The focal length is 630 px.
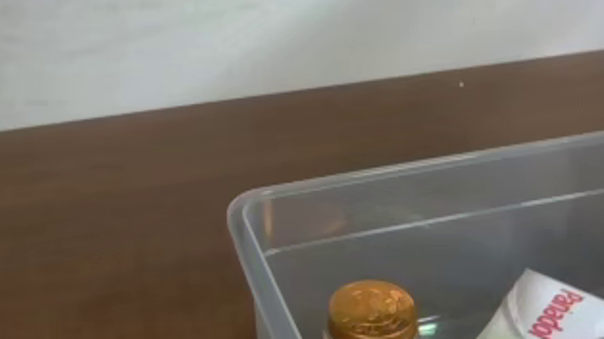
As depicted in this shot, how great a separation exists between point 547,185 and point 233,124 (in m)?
0.312

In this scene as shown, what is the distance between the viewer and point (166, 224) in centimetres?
43.7

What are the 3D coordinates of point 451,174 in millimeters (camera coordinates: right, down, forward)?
(71, 2, 320)

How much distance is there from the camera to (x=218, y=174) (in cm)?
50.3

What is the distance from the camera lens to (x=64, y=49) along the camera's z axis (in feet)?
1.822

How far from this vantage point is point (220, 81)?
2.032 feet

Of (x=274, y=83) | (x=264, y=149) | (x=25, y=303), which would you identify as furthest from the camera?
(x=274, y=83)

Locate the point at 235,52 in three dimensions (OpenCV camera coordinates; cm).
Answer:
(-6.7, -11.4, 61.1)

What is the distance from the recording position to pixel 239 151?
53.7 cm

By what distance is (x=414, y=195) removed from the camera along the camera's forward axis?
31.9cm

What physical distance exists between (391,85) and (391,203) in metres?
0.365

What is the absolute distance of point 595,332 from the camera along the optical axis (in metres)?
0.311

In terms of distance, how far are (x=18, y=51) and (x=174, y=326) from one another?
335 mm

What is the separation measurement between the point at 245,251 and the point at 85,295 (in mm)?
163

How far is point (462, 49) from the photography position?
0.690m

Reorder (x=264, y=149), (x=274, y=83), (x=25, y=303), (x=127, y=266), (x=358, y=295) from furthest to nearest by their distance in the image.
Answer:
(x=274, y=83) → (x=264, y=149) → (x=127, y=266) → (x=25, y=303) → (x=358, y=295)

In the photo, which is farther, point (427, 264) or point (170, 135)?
point (170, 135)

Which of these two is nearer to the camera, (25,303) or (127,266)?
(25,303)

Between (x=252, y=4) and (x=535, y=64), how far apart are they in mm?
323

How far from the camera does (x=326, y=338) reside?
295 mm

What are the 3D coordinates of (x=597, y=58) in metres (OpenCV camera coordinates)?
(0.317, -0.120, 0.729)

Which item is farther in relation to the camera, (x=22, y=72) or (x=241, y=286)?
(x=22, y=72)

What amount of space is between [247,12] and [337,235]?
1.127 feet
